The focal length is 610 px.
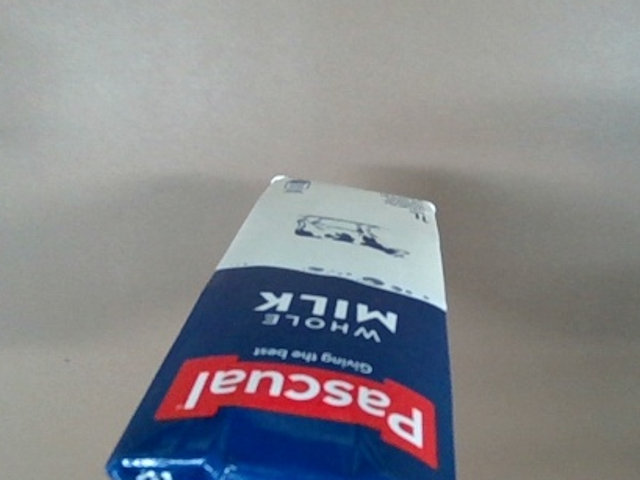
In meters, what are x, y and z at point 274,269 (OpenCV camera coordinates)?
(-0.012, 0.008, 0.157)

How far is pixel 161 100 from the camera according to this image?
1.325 feet

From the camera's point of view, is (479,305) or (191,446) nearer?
(191,446)

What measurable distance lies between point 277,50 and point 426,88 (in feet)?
0.319

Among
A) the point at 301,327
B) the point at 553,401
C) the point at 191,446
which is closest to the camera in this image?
the point at 191,446

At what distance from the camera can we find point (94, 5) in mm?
393

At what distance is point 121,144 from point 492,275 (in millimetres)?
268

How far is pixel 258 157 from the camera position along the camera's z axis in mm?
409

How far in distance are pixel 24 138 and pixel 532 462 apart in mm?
436

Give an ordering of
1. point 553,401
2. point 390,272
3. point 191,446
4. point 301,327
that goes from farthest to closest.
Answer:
point 553,401 > point 390,272 > point 301,327 > point 191,446

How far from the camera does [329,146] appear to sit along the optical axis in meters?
0.405

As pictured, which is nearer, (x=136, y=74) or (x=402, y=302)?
(x=402, y=302)

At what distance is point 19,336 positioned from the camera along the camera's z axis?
1.471 ft

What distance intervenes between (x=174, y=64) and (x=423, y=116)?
0.163 metres

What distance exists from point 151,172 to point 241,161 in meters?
0.062

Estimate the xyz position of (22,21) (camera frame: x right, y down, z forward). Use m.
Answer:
(-0.188, -0.138, 0.397)

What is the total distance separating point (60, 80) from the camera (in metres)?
0.404

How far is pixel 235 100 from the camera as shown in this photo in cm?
40.2

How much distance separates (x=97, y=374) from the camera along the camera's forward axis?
17.83 inches

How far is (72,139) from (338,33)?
189 mm

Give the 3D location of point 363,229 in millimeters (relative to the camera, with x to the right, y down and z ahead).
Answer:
(14, -3, 188)

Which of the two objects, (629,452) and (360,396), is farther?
(629,452)

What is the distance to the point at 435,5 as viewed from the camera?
1.256ft
